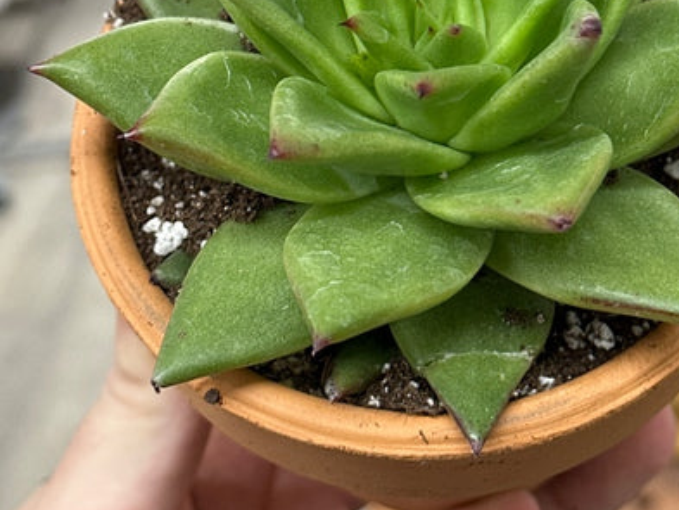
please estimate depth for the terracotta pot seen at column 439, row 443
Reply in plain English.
It's roughly 258 mm from the lens.
